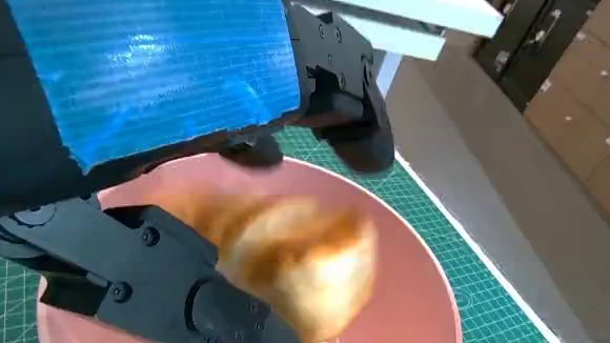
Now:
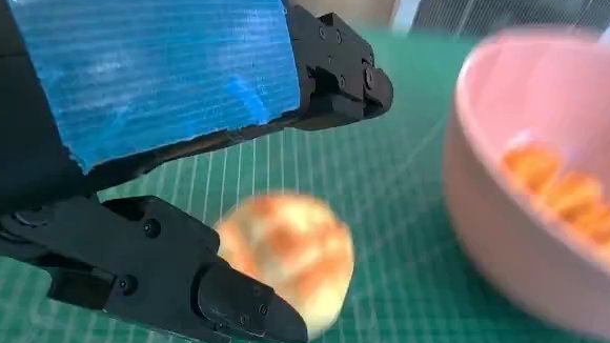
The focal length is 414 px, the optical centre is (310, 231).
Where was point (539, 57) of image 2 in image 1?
[205, 173]
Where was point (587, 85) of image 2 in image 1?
[266, 189]
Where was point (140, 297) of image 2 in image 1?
on the gripper
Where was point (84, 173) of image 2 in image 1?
on the gripper
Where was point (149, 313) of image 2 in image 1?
on the gripper
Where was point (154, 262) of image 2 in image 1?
on the gripper
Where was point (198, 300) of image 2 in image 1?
on the gripper
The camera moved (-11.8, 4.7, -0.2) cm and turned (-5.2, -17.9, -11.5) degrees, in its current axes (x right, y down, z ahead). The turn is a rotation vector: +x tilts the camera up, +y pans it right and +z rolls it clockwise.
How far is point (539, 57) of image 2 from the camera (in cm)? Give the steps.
In image 1: (205, 173)
Lens distortion: small
Corrected for the turn = (205, 173) rotated by (5.2, 17.9, 11.5) degrees = (352, 129)
Shift in x = 352 − 539 = -187 px
Pixels from centre = 352 − 310 = 42 px
Depth = (focal length × move right − pixels from centre × move ahead) / shift = (414 × (-11.8) − 42 × (-0.2)) / (-187) = (-4885.2 − (-8.4)) / (-187) = -4876.8 / (-187) = 26.1 cm
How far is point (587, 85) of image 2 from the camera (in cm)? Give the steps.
In image 1: (266, 189)
Lens distortion: small
Corrected for the turn = (266, 189) rotated by (5.2, 17.9, 11.5) degrees = (410, 154)
Shift in x = 410 − 587 = -177 px
Pixels from centre = 410 − 310 = 100 px
Depth = (focal length × move right − pixels from centre × move ahead) / shift = (414 × (-11.8) − 100 × (-0.2)) / (-177) = (-4885.2 − (-20)) / (-177) = -4865.2 / (-177) = 27.5 cm
